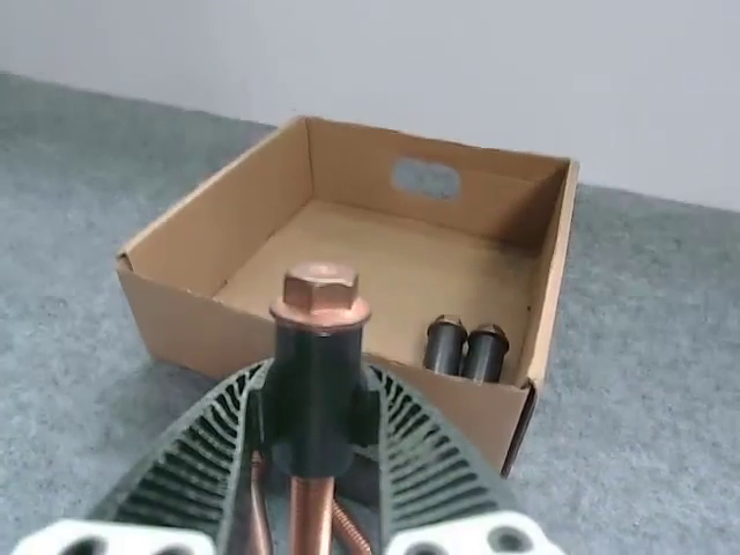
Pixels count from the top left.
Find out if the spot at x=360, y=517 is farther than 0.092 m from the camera Yes.
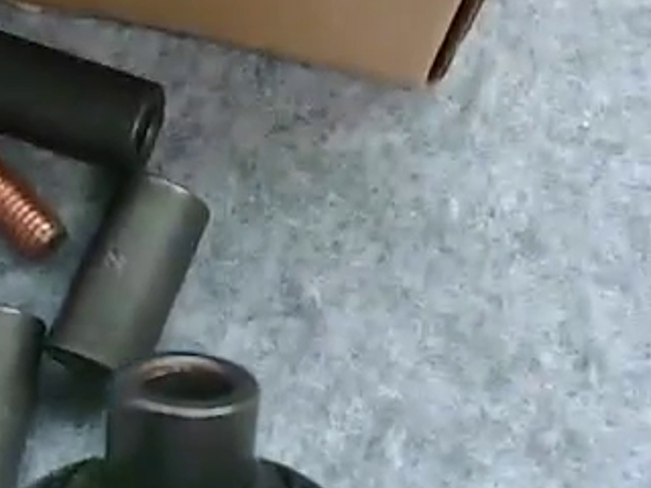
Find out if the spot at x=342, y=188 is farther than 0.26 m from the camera No.
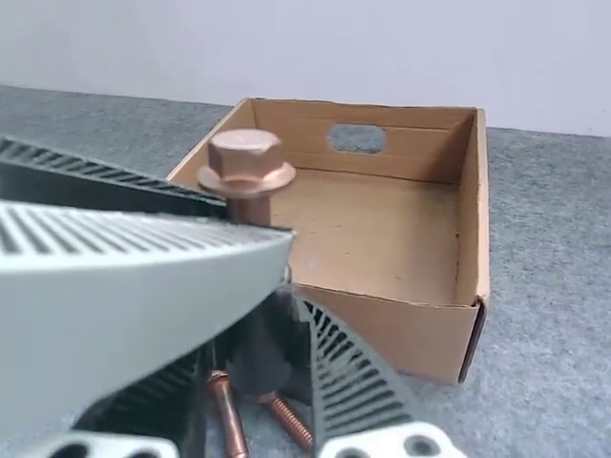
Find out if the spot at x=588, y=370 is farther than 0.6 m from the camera No.
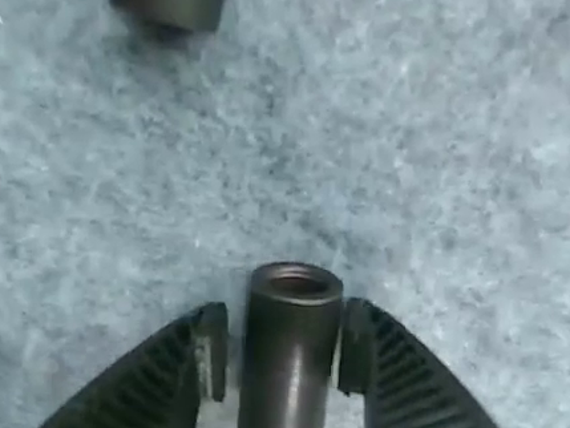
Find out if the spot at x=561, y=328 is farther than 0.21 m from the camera No.
